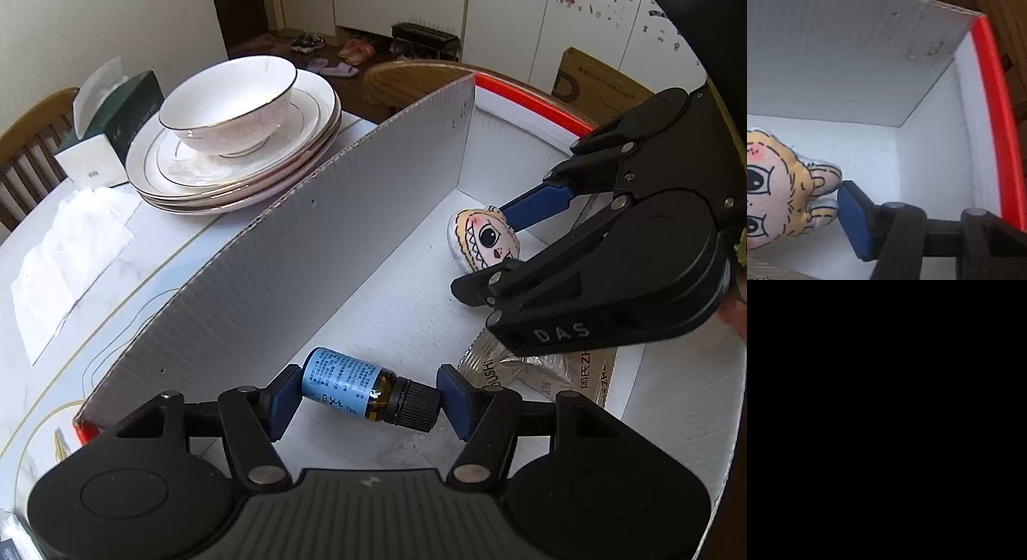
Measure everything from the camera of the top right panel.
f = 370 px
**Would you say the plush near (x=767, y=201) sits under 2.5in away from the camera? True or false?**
False.

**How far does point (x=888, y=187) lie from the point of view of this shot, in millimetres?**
About 223mm.

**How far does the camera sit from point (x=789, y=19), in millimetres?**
About 141mm.

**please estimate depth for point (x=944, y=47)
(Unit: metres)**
About 0.164m.

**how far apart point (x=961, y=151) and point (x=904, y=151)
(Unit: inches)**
About 2.7in.

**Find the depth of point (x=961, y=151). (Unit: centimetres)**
About 15.7cm.

